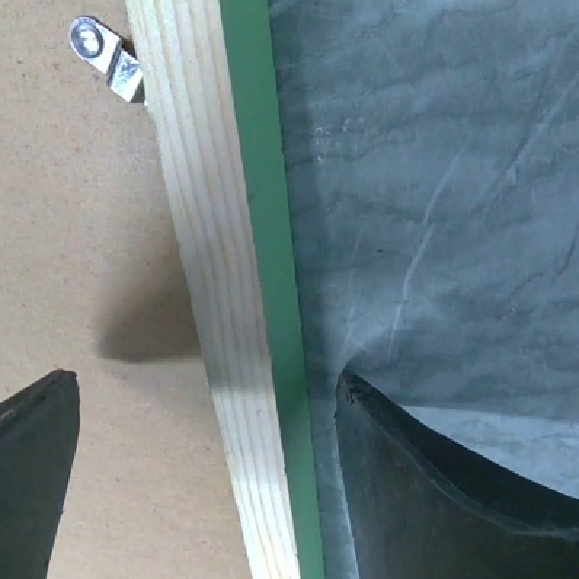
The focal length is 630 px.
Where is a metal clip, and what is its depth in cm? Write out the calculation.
Location: (96, 42)
Edge pixels: (73, 20), (143, 90)
Size in pixels = sqrt((143 - 73)^2 + (90 - 20)^2) = 99 px
Actual size ≈ 1.8 cm
Depth = focal length * actual size / size in pixels = 630 * 1.8 / 99 = 11.5 cm
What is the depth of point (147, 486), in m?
0.20
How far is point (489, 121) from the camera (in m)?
0.10
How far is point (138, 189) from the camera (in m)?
0.13
